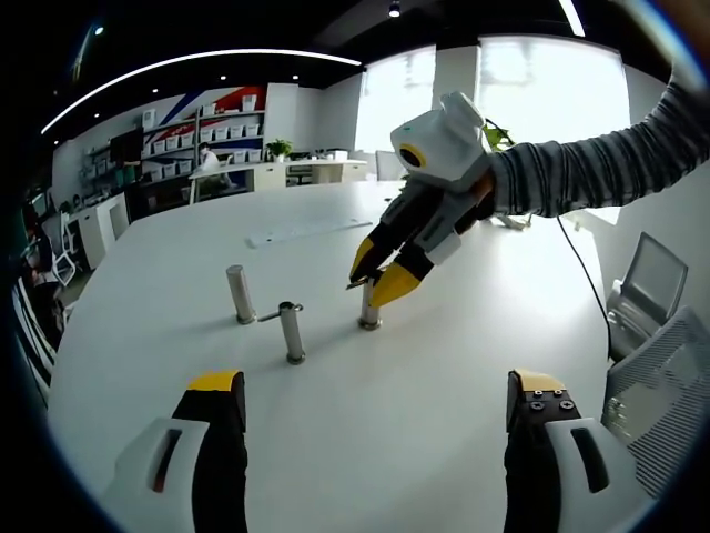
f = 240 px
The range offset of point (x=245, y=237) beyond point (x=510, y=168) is 0.268 meters.
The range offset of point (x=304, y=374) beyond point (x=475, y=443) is 0.054 meters.
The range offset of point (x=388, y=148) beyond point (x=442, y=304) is 3.078 meters.
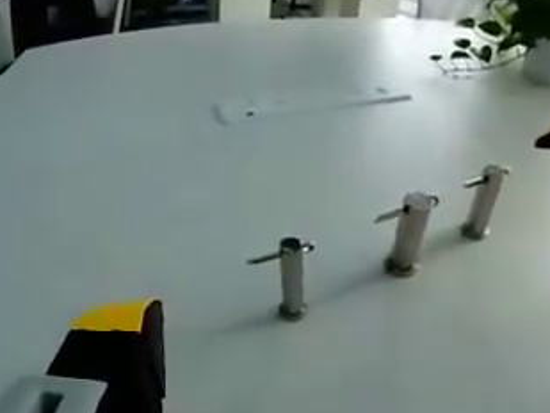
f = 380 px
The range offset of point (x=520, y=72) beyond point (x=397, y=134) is 0.271 meters.
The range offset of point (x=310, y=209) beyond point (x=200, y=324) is 0.093 meters.
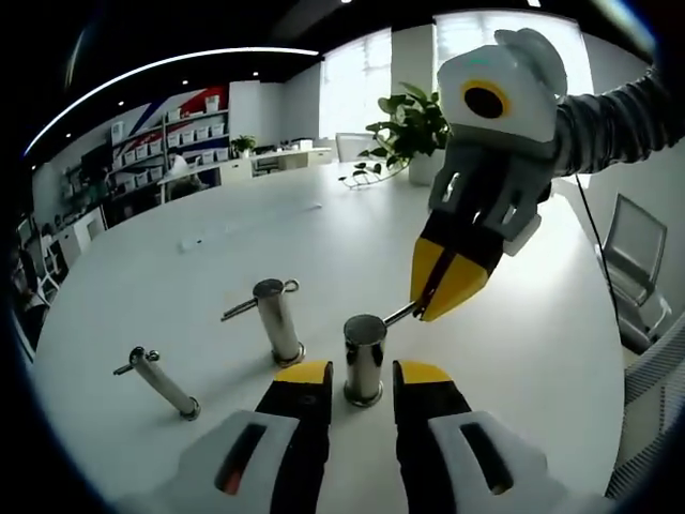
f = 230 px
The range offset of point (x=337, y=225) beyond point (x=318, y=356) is 0.216 meters.
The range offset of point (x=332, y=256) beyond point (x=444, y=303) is 0.162 meters.
